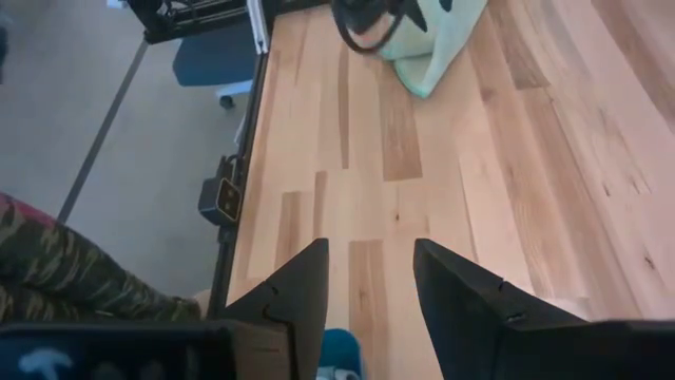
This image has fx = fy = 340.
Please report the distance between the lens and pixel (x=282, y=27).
Roughly 63.1 centimeters
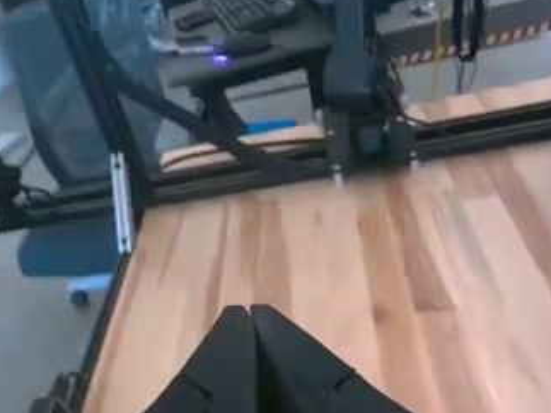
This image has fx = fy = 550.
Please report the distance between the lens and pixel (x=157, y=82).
Roughly 116.5 centimeters
